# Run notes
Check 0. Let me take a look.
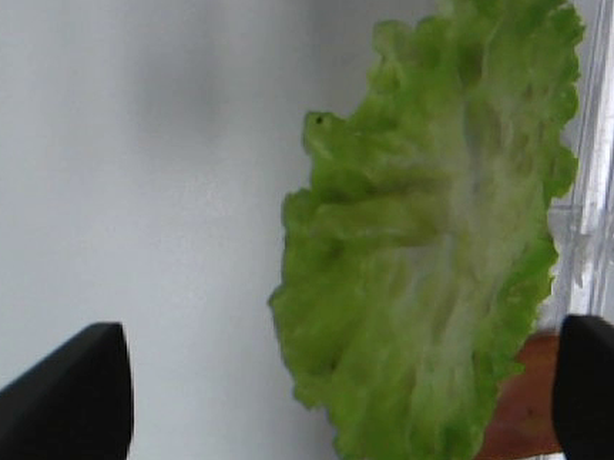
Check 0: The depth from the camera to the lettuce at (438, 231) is 0.15 m.
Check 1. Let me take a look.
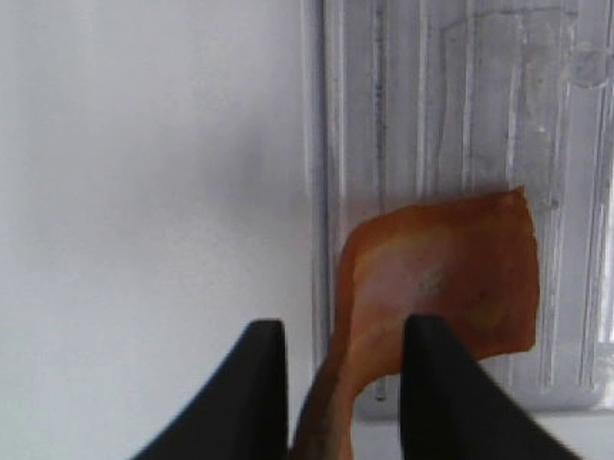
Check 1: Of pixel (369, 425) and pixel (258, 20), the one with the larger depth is pixel (369, 425).
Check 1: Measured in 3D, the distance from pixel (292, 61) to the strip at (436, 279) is 0.06 m.
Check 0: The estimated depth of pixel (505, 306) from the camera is 0.18 m.
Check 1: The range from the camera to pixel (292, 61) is 0.16 m.
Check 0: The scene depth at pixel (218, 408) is 0.23 m.
